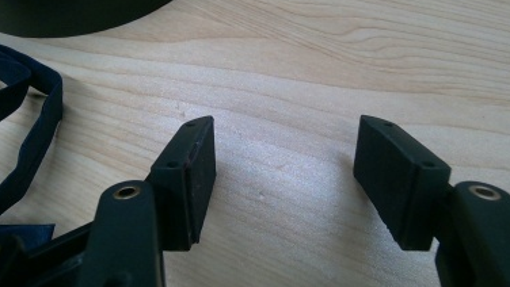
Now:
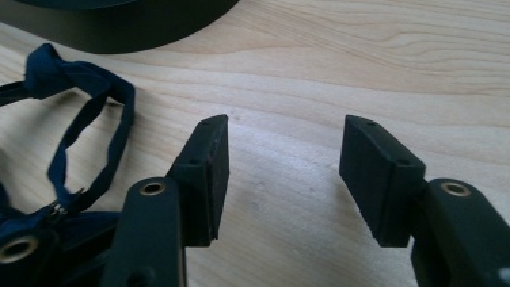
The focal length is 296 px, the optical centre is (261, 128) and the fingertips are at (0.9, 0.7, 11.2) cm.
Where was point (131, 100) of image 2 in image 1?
[58, 91]
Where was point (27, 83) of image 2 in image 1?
out of view
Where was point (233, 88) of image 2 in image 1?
[180, 81]
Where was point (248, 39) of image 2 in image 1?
[200, 28]
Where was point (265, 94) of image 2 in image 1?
[214, 88]
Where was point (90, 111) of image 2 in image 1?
[5, 103]
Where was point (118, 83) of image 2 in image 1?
[42, 71]
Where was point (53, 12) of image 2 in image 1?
out of view
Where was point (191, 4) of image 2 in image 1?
out of view
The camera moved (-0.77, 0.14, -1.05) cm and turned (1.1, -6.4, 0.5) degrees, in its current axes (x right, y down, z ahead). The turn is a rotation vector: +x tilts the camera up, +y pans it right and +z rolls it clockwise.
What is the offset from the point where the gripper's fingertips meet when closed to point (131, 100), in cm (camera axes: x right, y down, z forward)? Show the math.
In image 1: (58, 91)
Lens distortion: small
With the camera's turn undone = (58, 91) rotated by (-1.1, 6.4, -0.5) degrees = (103, 101)
Disparity in x = 103 - 131 = -28 px
Pixels from centre = 103 - 261 = -158 px
Depth = (focal length × move right - pixels from centre × move ahead) / disparity = (296 × (-0.77) - (-158) × (-1.05)) / (-28) = (-227.92 - 165.9) / (-28) = -393.82 / (-28) = 14.1 cm
Right of the camera = (x - centre x) × depth / focal length = (131 - 261) × 14.1 / 296 = -6.2 cm
Down from the camera = (y - centre y) × depth / focal length = (100 - 128) × 14.1 / 296 = -1.3 cm
From the fingertips = (right, down, depth) - fingertips = (-6.2, -1.3, 14.1) - (0.9, 0.7, 11.2) = (-7.1, -2.0, 2.9) cm
Is that point where the fingertips would close? no
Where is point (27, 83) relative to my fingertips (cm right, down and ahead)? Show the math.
In image 1: out of view, so can't triangulate
Depth ≈ 12.7 cm
Right of the camera = (x - centre x) × depth / focal length = (27 - 261) × 12.7 / 296 = -10.0 cm
Down from the camera = (y - centre y) × depth / focal length = (83 - 128) × 12.7 / 296 = -1.9 cm
From the fingertips = (right, down, depth) - fingertips = (-10.0, -1.9, 12.7) - (0.9, 0.7, 11.2) = (-10.9, -2.6, 1.5) cm
Is that point where the fingertips would close? no
